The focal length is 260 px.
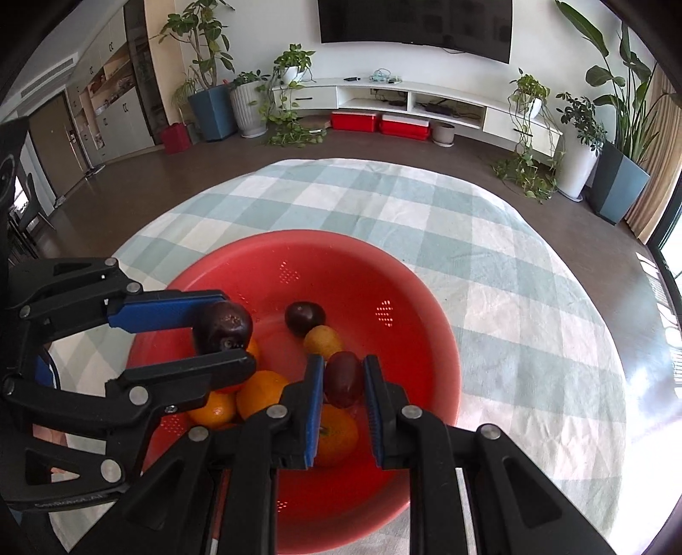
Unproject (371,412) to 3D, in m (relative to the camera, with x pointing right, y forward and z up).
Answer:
(0.011, 0.089, -0.043)

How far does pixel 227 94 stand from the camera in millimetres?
1570

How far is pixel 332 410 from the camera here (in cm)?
13.5

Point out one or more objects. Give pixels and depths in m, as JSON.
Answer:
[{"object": "small reddish oval fruit", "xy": [343, 377], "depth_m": 0.112}, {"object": "yellow-brown fruit", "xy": [323, 340], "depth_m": 0.165}]

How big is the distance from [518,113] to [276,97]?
164.7cm

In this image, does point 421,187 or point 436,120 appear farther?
point 436,120

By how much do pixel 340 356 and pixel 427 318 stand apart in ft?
0.171

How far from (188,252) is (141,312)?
203mm

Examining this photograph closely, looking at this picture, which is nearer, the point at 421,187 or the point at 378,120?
the point at 421,187

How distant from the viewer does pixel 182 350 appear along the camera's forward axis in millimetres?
158

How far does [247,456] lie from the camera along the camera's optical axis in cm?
5.8

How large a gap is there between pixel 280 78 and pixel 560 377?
2.225m

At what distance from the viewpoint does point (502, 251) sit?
240mm

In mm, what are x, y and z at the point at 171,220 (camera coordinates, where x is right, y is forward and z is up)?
(-244, 305, 108)

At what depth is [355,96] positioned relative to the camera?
1.577 m

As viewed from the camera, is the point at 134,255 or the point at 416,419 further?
the point at 134,255

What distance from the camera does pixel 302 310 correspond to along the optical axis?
7.06 inches

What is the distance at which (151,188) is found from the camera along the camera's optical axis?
1522 mm
